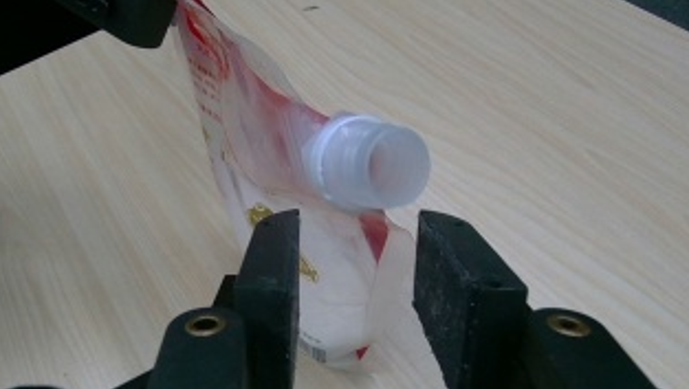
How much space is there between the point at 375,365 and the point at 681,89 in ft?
1.046

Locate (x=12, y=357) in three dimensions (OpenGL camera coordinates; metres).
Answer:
(-0.199, -0.097, -0.269)

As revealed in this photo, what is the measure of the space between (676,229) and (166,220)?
332 mm

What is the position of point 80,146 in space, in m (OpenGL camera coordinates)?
(-0.207, 0.038, -0.365)

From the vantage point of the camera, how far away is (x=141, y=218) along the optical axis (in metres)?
0.324

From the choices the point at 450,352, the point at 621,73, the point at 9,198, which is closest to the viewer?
the point at 450,352

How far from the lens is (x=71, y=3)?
16.2 centimetres

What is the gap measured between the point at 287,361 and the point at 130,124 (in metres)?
0.356

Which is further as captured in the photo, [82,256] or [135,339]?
[82,256]

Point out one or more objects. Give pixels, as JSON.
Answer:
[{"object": "white screw cap", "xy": [370, 161]}, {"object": "pouch", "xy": [271, 143]}]

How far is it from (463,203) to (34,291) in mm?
287

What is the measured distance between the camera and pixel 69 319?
0.282 m

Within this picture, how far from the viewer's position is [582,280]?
0.954ft

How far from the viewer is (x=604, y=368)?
0.062 m

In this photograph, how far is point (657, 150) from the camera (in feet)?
1.138

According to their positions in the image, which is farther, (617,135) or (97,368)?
(617,135)

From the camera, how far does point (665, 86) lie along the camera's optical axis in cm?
38.2

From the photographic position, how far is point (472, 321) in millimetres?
76
